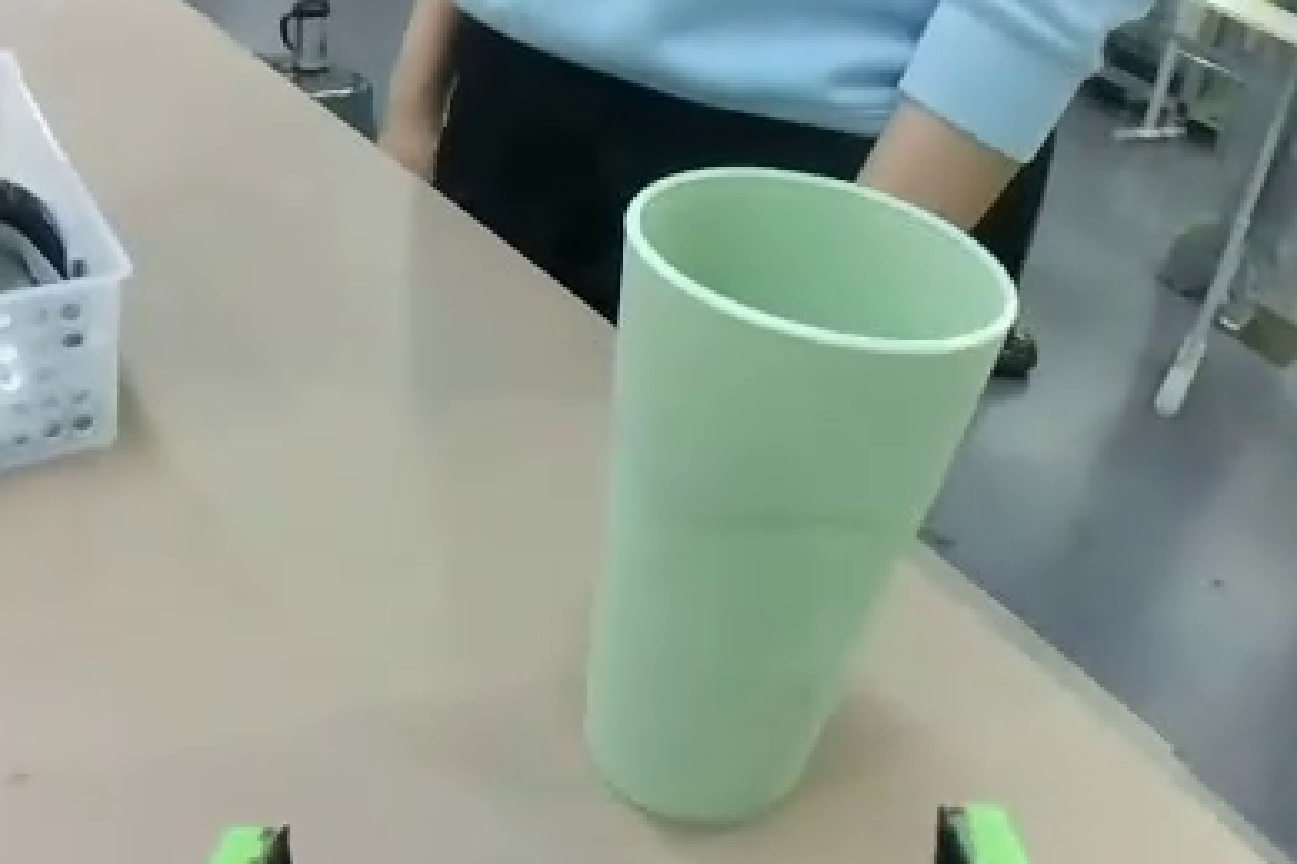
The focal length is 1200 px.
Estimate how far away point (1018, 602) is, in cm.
177.2
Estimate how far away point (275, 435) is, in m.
0.445
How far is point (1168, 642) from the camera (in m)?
1.731
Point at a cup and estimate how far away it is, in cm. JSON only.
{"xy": [781, 498], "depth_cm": 24.6}
